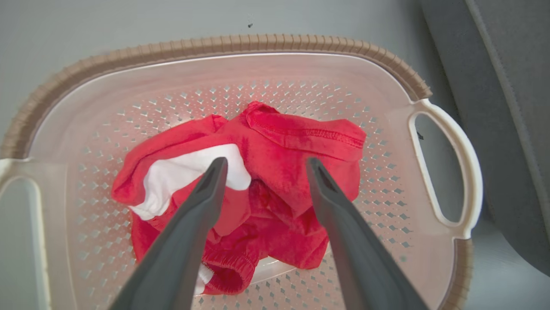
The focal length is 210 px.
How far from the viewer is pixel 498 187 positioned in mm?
289

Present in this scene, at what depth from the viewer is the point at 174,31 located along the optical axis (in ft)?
1.00

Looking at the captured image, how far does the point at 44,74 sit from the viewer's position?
258 millimetres

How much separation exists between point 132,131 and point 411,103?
24.9 cm

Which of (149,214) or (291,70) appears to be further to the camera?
(291,70)

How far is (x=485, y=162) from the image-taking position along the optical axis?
0.30 meters

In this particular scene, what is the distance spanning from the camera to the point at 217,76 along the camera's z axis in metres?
0.17

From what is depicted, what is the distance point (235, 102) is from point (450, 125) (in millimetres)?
189

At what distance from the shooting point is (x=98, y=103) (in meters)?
0.14

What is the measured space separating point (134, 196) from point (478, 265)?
0.50 meters

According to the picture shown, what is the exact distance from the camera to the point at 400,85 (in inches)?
7.09

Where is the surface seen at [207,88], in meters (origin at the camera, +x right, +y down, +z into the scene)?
(-0.059, -0.053, 0.184)

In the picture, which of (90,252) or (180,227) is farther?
(90,252)

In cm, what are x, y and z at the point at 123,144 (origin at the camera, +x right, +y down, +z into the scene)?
(-13.7, -0.4, 18.8)

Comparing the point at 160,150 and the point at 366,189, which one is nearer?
the point at 160,150

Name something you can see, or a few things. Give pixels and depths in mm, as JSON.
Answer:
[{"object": "basket", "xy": [240, 43], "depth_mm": 149}, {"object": "clothing", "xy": [283, 147], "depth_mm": 176}]

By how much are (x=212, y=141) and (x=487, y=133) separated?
0.38m

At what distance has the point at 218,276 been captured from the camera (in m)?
0.21
